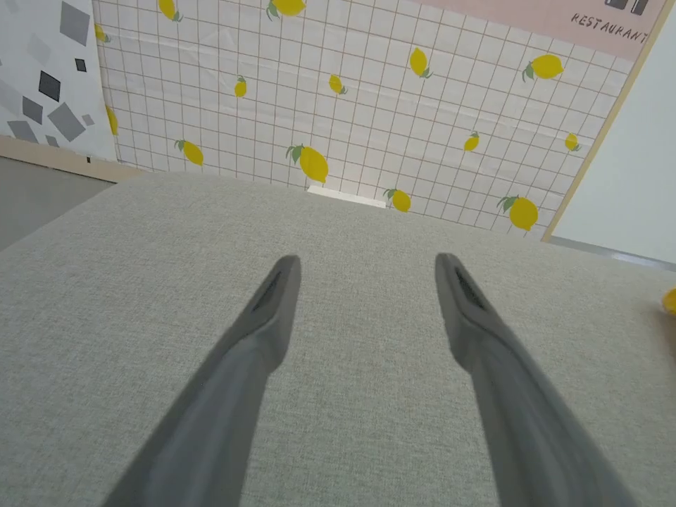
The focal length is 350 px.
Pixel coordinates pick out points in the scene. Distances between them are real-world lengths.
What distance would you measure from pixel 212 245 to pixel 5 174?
1153mm

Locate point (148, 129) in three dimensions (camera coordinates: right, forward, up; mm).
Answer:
(-522, 956, 341)

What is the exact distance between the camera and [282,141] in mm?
916

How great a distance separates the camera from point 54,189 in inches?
40.10

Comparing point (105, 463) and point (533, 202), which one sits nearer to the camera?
point (105, 463)

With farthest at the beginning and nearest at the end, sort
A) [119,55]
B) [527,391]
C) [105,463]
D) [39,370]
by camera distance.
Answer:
[119,55] > [39,370] > [105,463] > [527,391]

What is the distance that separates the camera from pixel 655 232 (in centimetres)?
108.2

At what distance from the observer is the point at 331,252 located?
0.335m

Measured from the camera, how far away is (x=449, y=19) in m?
0.709

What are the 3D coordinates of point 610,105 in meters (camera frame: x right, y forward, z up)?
(0.627, 0.744, 0.342)

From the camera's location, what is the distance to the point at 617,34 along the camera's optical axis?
2.203 feet

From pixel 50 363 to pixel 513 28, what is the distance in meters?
0.915

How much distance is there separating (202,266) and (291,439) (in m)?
0.165

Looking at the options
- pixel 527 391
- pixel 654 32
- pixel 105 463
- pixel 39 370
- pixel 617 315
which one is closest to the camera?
pixel 527 391

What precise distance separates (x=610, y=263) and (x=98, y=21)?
45.39 inches

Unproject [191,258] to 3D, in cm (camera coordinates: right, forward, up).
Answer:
(-12.7, 30.5, -0.3)

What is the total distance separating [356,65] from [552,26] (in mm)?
428

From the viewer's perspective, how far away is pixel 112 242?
0.312 meters

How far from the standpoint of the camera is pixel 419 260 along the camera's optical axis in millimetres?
343

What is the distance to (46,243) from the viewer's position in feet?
0.998

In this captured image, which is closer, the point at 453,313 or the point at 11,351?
the point at 453,313

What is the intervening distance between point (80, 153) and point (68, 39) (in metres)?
0.315
